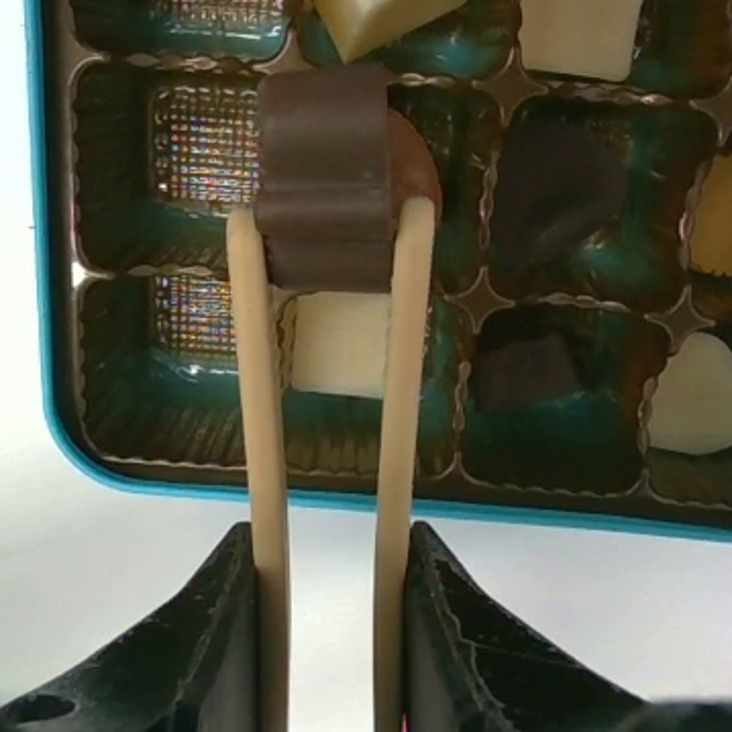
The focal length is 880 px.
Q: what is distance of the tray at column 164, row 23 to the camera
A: about 18.7 cm
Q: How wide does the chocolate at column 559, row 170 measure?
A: about 2.8 cm
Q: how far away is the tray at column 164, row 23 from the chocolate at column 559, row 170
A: about 9.0 cm
